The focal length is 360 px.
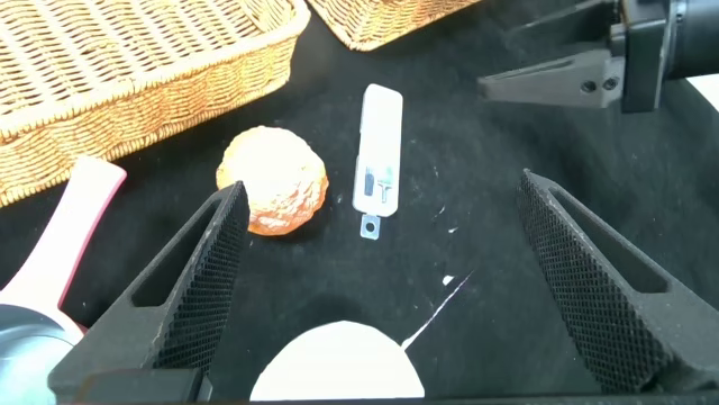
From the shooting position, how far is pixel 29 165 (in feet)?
0.660

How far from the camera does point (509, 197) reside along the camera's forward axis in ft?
1.171

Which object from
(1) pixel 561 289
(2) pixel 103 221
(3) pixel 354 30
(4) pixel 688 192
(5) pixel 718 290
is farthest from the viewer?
(4) pixel 688 192

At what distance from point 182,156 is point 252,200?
0.257ft

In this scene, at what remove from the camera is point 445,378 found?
0.860ft

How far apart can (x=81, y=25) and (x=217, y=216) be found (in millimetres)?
265

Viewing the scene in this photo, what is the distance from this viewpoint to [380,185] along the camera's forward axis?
30.4 cm

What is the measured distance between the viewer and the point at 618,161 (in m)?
0.445

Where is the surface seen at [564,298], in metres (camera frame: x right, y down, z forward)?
(0.057, 0.026, 0.097)

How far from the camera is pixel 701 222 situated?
454mm

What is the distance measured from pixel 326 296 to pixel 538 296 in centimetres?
19.5

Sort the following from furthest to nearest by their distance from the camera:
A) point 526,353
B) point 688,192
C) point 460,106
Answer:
point 688,192
point 460,106
point 526,353

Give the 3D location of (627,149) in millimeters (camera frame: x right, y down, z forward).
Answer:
(353, -67, 462)

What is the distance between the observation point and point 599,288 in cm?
8.1

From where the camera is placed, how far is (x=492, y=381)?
27.3 cm

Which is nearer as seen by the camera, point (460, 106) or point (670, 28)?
point (670, 28)

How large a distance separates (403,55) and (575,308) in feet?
1.145

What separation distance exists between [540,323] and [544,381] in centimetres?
4.6

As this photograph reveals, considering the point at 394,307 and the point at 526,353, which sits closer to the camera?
the point at 394,307

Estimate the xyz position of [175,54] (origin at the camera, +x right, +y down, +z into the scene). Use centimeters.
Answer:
(-14.0, -11.6, 28.5)

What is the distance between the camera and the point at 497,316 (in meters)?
0.298

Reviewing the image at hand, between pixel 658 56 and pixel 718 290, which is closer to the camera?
pixel 658 56

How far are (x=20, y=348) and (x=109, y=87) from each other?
14.7 cm
